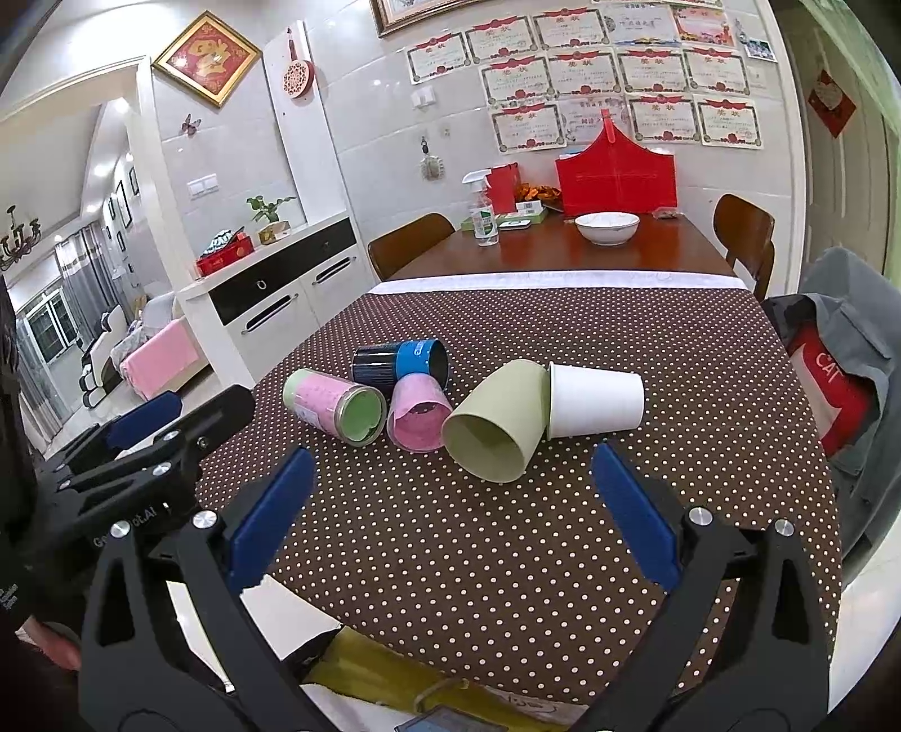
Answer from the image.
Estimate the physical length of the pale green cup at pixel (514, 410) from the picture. I'd put the pale green cup at pixel (514, 410) at 11.8 cm.
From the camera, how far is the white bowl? It's 71.0 cm away.
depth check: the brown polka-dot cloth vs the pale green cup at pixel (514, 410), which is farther The pale green cup, it's more distant.
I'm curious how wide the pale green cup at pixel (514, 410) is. Just about 7.1 cm.
